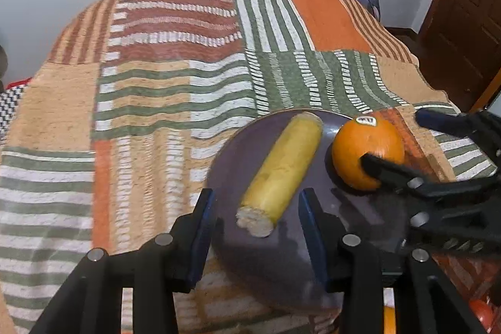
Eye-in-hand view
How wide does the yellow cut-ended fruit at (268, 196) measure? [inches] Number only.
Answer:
1.4
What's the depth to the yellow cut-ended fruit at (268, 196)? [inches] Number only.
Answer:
6.8
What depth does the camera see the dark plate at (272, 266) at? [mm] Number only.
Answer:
161
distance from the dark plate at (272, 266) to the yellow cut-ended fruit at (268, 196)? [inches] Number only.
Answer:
2.2
